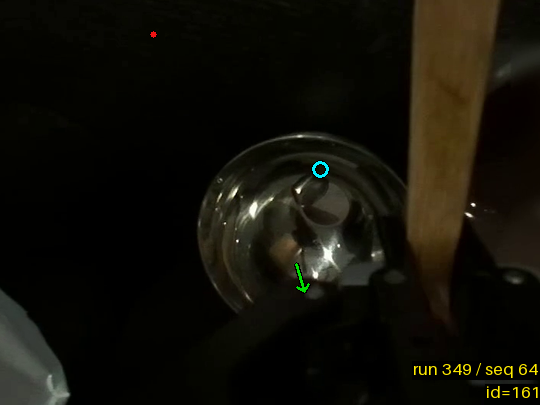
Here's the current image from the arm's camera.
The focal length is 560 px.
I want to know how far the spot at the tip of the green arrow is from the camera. ~12 cm
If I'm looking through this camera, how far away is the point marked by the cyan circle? ~31 cm
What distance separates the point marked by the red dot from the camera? ~33 cm
